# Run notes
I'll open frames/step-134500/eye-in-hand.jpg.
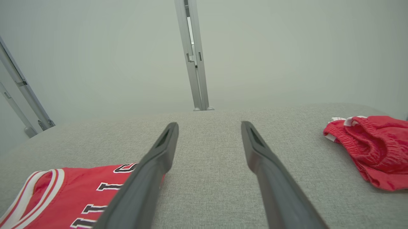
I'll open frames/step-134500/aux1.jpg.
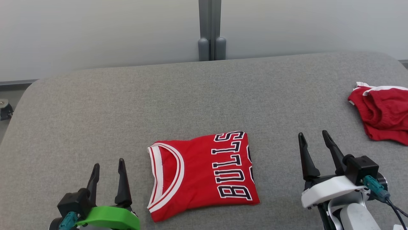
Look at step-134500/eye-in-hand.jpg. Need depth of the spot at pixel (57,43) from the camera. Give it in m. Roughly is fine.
0.74 m

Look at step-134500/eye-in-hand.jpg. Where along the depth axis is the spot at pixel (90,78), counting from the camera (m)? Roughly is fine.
0.80 m

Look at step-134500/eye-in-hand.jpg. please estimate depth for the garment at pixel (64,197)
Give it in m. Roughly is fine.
0.21 m

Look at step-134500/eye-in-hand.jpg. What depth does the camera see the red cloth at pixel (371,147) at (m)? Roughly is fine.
0.21 m

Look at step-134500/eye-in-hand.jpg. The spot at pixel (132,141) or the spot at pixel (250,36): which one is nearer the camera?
The spot at pixel (132,141)

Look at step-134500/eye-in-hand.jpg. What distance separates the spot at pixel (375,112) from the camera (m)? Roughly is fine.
0.36 m

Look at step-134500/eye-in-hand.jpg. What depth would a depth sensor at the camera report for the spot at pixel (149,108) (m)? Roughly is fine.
0.84 m

